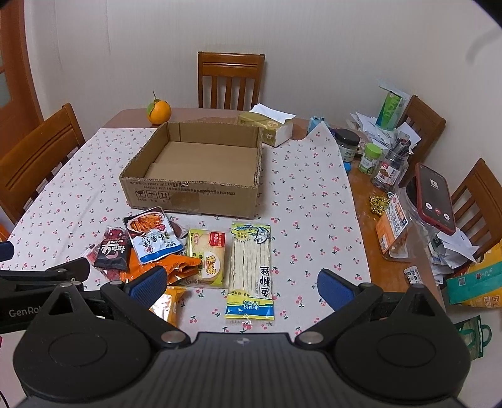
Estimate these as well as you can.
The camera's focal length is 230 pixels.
> Assuming x increases rightward, does the black pack at (113, 253) have a smaller x-coordinate than the image's centre pixel?
Yes
> The arm must reach the black pack at (113, 253), starting from the phone; which direction across the image is that, right or left?
Left
> Should a gripper that must stay clear of the long fish-strip pack at (251, 267) avoid moving right from the phone, as seen by the camera?
No
> If a vertical line swept across the image from left to right, which would it hit last: the blue-and-white pack at (152, 235) or the long fish-strip pack at (251, 267)?
The long fish-strip pack
